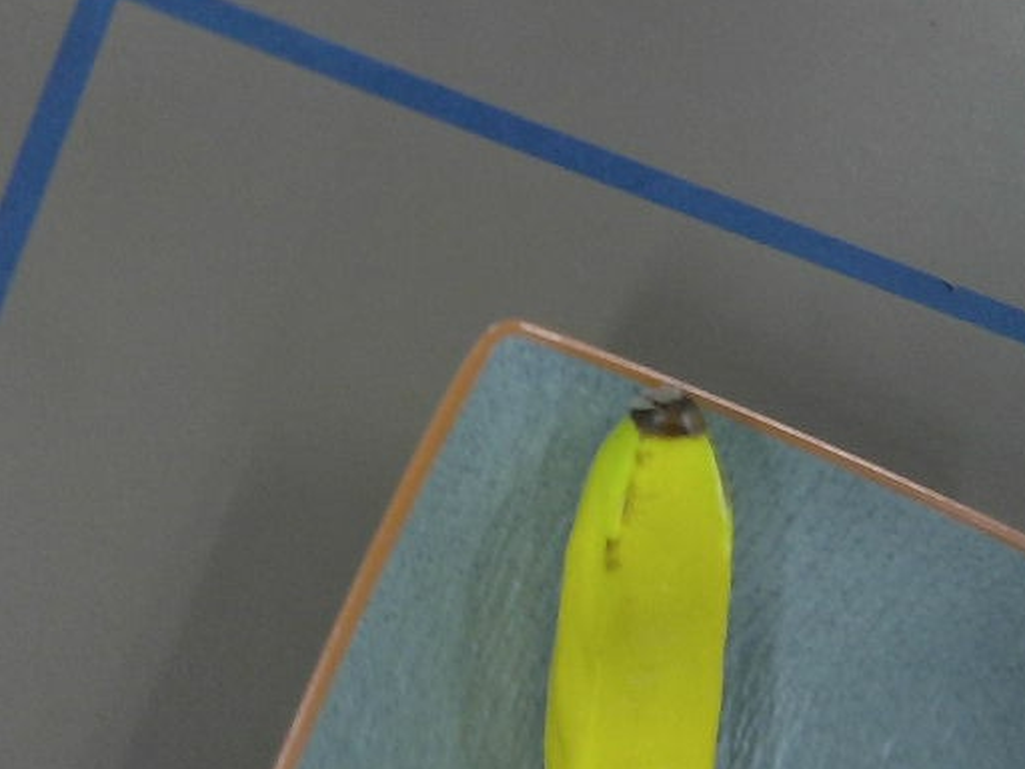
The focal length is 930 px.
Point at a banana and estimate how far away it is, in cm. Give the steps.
Pixel: (637, 653)
Endpoints: (560, 609), (725, 622)
Size in the image = sqrt((725 - 560)**2 + (622 - 609)**2) = 166 px
Real size ~ 3.8 cm
Depth = focal length * real size / size in the image = 930 * 3.8 / 166 = 21.3 cm
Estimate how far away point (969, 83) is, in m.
0.306
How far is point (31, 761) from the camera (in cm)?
26.3
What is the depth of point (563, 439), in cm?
22.4
